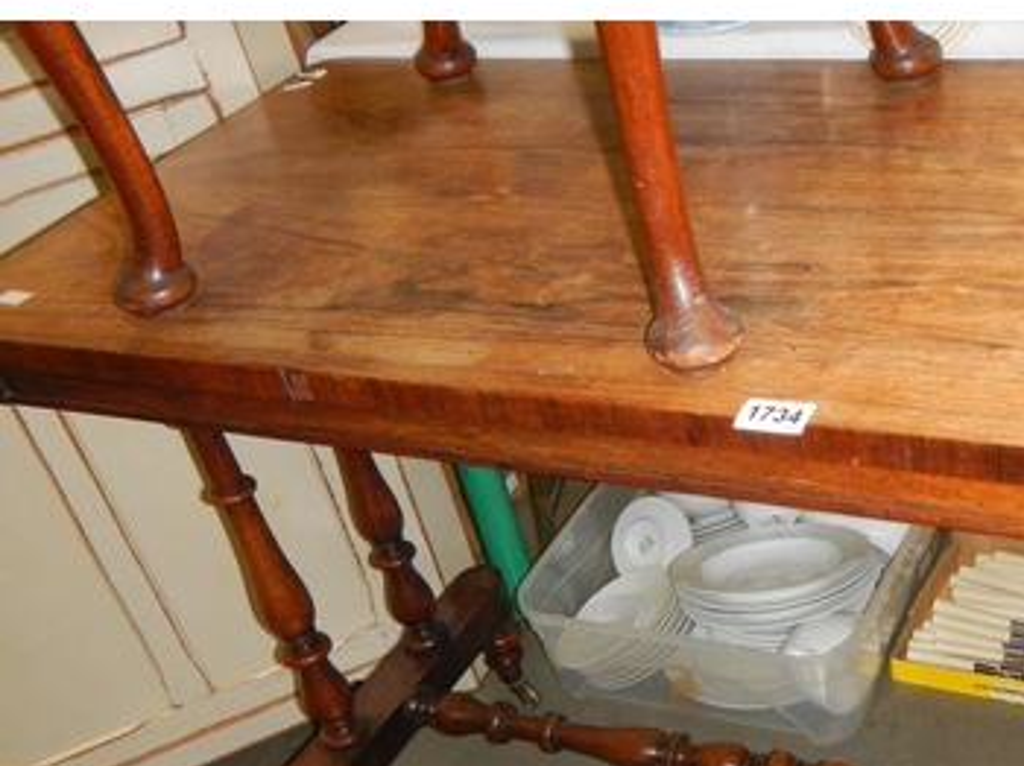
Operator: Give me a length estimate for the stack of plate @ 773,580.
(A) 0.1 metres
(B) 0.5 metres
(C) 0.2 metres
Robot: C
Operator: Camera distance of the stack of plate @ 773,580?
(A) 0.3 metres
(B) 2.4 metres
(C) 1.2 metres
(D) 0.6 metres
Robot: B
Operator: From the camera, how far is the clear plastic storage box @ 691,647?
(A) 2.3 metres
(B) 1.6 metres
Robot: A
